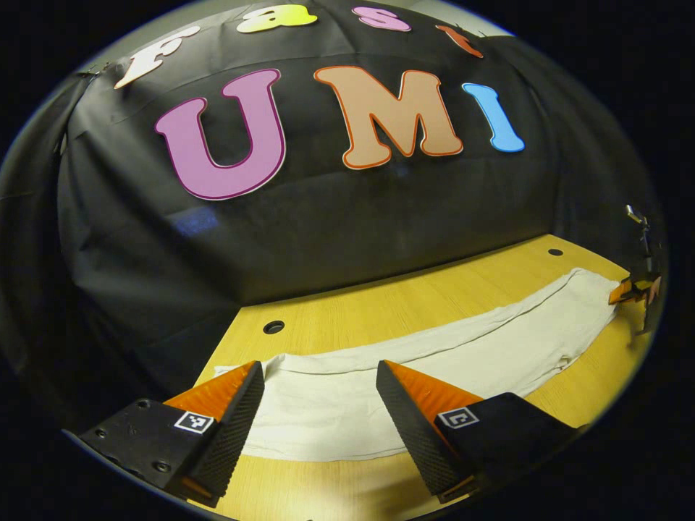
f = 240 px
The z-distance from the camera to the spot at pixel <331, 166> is 16.7 inches.
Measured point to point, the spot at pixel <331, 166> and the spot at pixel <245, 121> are 8.3 inches apart.
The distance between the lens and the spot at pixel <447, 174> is 18.7 inches.
